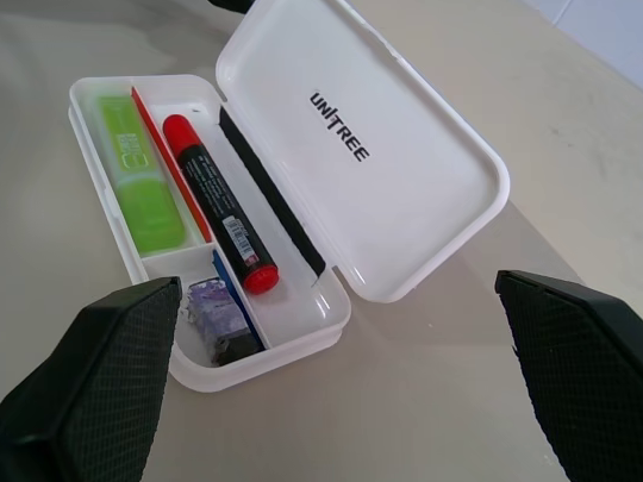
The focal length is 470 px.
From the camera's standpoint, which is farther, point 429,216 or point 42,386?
point 429,216

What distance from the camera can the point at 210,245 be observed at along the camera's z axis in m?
0.24

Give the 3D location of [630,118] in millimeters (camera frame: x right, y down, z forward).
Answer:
(374, -148, 584)

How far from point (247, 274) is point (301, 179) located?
0.08 meters

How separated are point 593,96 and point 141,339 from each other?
0.67 m

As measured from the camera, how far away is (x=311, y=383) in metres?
0.22

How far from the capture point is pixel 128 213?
0.24 metres

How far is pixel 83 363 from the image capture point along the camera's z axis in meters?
0.06

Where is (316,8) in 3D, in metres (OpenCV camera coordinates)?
(-0.003, -0.136, 0.280)

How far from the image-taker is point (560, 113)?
0.54 meters

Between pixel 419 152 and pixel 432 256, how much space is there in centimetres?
5.3

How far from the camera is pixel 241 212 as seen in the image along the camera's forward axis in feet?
0.84

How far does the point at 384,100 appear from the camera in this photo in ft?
0.83

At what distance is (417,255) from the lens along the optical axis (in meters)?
0.24

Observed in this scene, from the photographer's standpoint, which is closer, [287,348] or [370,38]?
[287,348]

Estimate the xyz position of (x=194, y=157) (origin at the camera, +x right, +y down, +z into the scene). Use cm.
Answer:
(-7.3, -4.8, 27.0)

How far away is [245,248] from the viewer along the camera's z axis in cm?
24.1

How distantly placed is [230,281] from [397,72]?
0.14m

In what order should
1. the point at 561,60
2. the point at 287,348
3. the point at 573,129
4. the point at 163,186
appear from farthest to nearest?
the point at 561,60
the point at 573,129
the point at 163,186
the point at 287,348

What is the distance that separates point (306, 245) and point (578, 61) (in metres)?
0.60

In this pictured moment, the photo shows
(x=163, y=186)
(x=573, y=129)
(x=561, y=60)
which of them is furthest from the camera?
(x=561, y=60)

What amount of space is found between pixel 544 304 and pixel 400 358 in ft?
0.55

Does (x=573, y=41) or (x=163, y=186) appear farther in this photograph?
(x=573, y=41)
